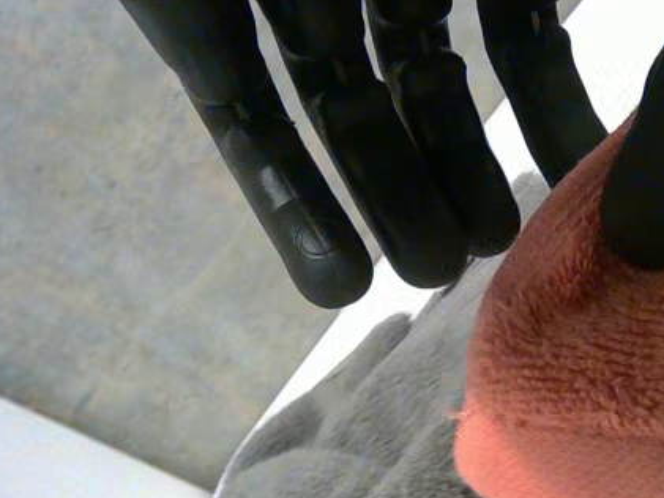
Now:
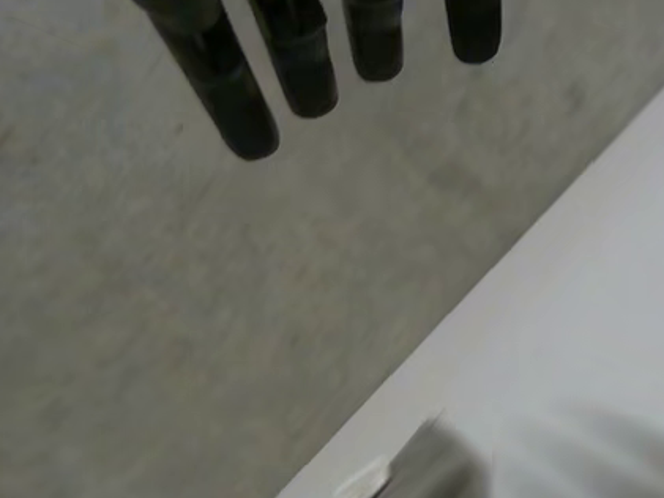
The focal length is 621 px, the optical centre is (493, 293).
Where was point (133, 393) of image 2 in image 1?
[181, 197]
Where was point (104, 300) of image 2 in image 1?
[129, 91]
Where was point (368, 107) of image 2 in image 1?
out of view
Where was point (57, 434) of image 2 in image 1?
[111, 246]
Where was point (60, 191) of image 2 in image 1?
out of view
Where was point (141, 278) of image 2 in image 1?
[164, 62]
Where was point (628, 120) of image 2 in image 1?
out of view
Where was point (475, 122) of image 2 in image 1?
out of view
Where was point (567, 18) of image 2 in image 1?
out of view
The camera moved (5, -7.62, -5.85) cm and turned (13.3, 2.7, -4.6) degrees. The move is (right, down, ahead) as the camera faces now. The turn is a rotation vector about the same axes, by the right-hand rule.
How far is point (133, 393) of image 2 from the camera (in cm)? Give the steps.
Match in image 1: (181, 197)
Lens distortion: small
Corrected for the turn = (181, 197) rotated by (-13.3, -2.7, 4.6) degrees = (151, 315)
Parallax in y = 315 − 393 = -78 px
Pixels from centre = 315 − 293 = 22 px
Depth = (focal length × move down − pixels from centre × move ahead) ÷ parallax = (621 × (-7.62) − 22 × (-5.85)) ÷ (-78) = (-4732.02 − (-128.7)) ÷ (-78) = -4603.32 ÷ (-78) = 59.0 cm
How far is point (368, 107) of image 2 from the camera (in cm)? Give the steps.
Match in image 1: out of view, so can't triangulate
Estimated depth ≈ 64.1 cm
